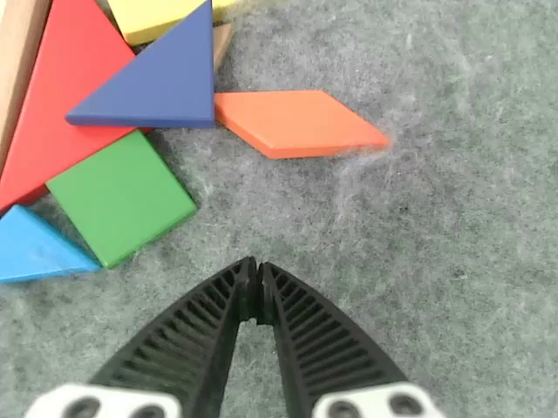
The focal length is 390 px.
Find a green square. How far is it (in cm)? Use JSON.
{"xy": [120, 196], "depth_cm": 13.1}
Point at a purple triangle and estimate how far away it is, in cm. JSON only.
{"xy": [157, 80], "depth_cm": 13.4}
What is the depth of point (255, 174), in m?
0.149
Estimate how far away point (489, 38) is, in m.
0.172
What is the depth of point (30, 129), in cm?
13.1
